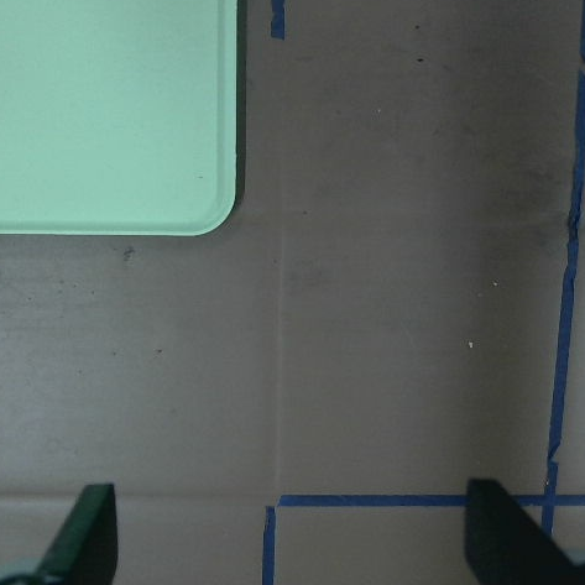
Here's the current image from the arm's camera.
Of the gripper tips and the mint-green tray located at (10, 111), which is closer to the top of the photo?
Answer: the mint-green tray located at (10, 111)
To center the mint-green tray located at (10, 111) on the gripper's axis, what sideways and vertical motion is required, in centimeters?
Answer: left: 19.2 and up: 16.3
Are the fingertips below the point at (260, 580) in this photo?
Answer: no
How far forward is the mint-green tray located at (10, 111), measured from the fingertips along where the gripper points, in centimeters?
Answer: 28.9
